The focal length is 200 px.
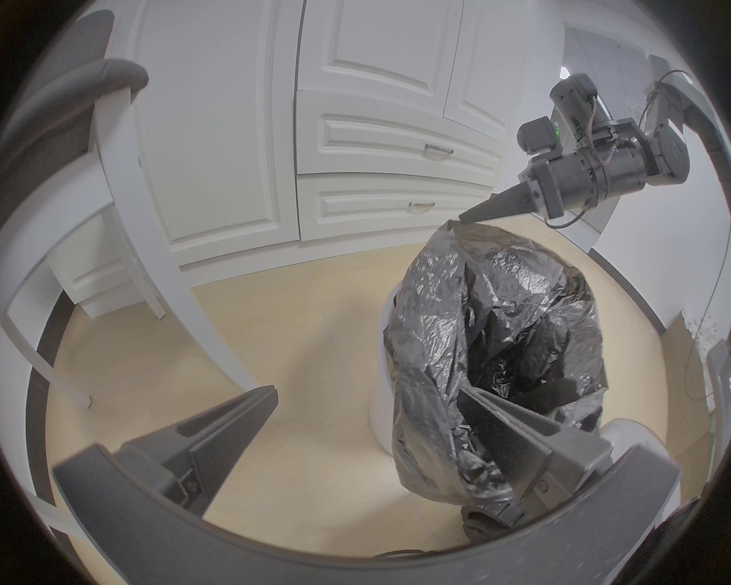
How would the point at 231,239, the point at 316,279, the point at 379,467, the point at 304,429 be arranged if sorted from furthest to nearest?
the point at 316,279
the point at 231,239
the point at 304,429
the point at 379,467

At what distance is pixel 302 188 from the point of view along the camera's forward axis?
42.5cm

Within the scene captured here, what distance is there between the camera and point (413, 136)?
425 mm

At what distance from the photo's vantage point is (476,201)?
0.711m

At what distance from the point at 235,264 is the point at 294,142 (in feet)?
1.145

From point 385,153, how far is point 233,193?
0.375m

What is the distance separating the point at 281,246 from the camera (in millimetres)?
515

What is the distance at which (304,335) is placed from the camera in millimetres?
411

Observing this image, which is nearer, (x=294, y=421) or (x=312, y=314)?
(x=294, y=421)

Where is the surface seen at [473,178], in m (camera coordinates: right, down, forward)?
(0.395, -0.418, 0.599)

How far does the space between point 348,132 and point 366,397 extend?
55.2cm

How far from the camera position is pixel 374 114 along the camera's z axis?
35.5cm

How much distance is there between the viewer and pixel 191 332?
0.153m

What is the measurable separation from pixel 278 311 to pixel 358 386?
255 mm

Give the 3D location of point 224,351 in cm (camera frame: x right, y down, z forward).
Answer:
(-17.1, 7.1, 20.2)

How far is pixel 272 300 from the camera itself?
0.468 meters

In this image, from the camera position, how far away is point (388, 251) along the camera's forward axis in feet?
2.247

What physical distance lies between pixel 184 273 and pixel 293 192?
1.206 feet

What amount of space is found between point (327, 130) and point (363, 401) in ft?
1.811

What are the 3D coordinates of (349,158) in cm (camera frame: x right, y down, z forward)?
(-3.7, -32.0, 41.3)

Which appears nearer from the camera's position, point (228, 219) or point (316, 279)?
point (228, 219)

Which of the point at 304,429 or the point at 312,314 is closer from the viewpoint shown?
the point at 304,429

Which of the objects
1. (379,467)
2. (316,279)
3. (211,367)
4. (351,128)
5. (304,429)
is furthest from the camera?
(316,279)
